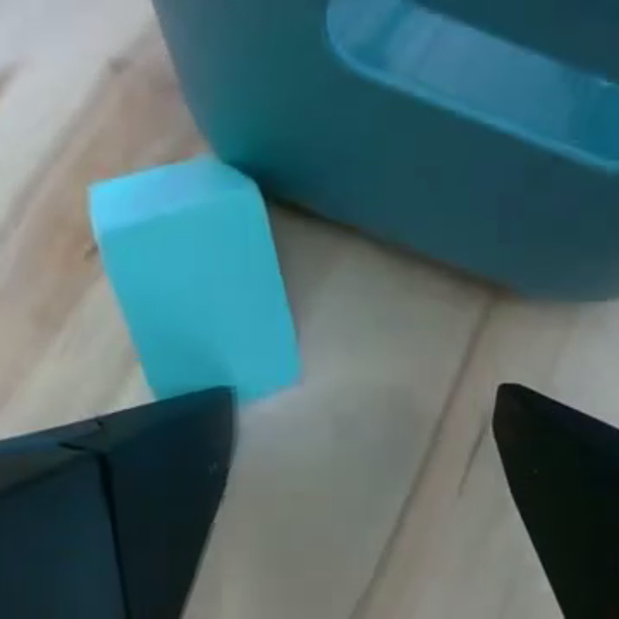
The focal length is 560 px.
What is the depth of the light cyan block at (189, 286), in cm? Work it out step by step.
True size: about 3.0 cm
Endpoints: (121, 304), (280, 264)
Apparent size = sqrt((280 - 121)^2 + (304 - 264)^2) = 164 px
Distance from the camera = focal length * true size / apparent size = 560 * 3.0 / 164 = 10.2 cm
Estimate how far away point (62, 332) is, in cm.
11.1
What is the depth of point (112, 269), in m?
0.099
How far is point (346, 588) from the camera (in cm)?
10.0
